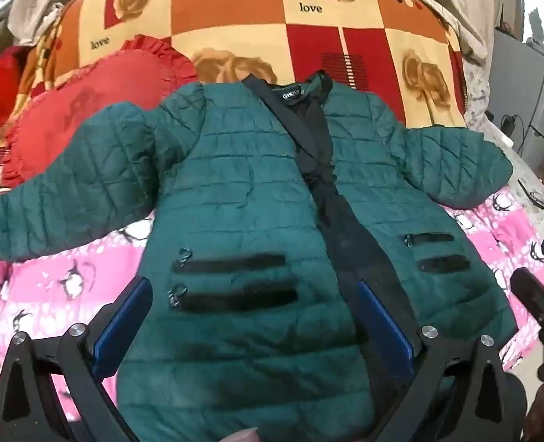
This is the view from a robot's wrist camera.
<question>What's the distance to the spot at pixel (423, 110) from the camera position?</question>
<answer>About 491 millimeters.</answer>
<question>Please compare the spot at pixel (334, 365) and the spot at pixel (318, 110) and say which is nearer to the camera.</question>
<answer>The spot at pixel (334, 365).</answer>
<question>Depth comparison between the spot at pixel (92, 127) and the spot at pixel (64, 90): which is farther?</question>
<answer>The spot at pixel (64, 90).</answer>
